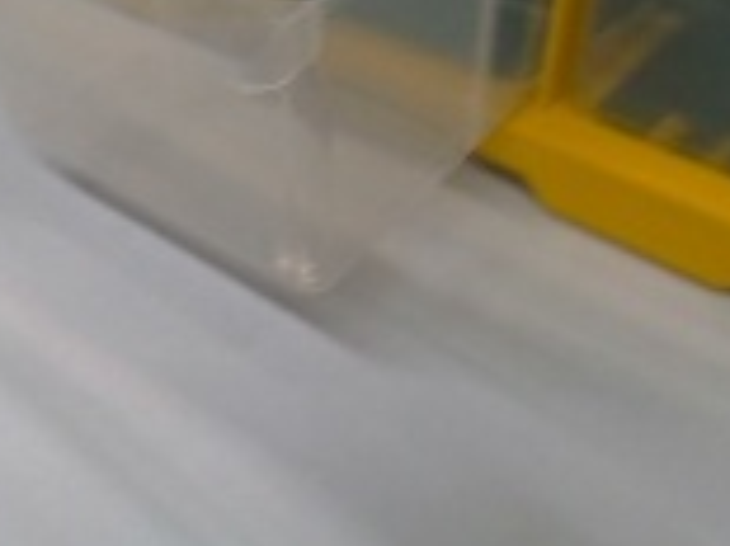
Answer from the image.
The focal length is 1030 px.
Is pixel [303, 313] farther from the camera than pixel [675, 543], or is it the other way around? Answer in JSON.

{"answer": "pixel [303, 313]"}

Is pixel [313, 454] farther from the camera than pixel [468, 280], or is it the other way around? Answer in JSON.

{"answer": "pixel [468, 280]"}

Estimate the distance from the camera to pixel [633, 308]. I need it in inches. Answer in JSON.

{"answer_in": 10.7}

